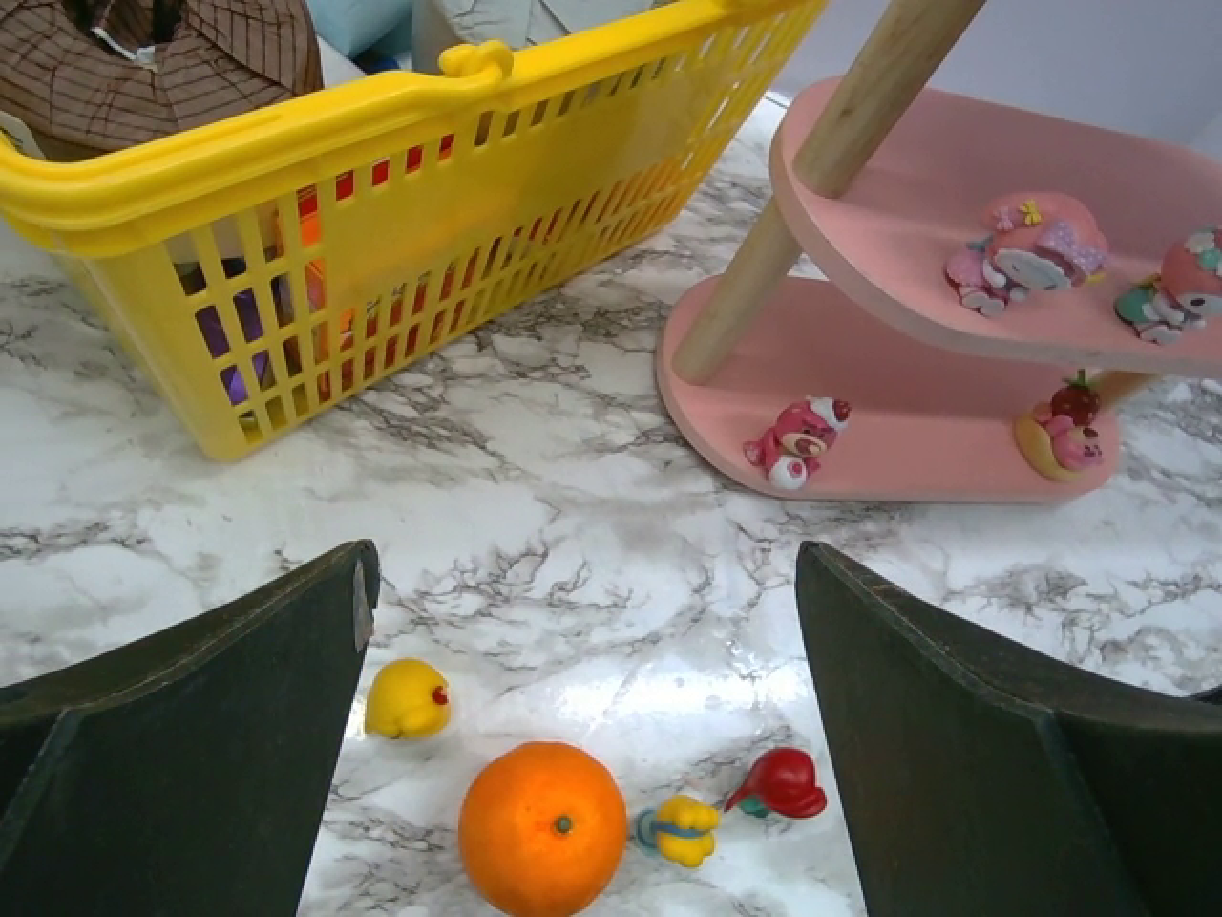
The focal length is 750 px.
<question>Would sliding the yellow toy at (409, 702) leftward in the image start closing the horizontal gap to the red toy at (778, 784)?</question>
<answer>no</answer>
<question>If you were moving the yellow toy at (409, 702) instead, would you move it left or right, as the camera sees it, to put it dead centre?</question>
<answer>right</answer>
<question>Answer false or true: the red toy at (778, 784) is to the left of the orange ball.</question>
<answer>false</answer>
